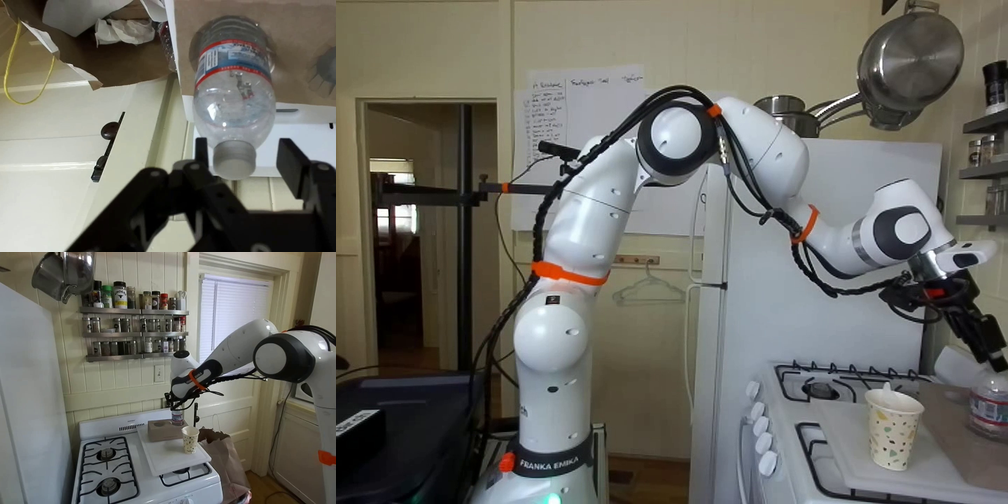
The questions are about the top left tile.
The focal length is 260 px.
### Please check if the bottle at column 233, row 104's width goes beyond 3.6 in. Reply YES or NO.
NO

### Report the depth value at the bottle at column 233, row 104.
17.1 cm

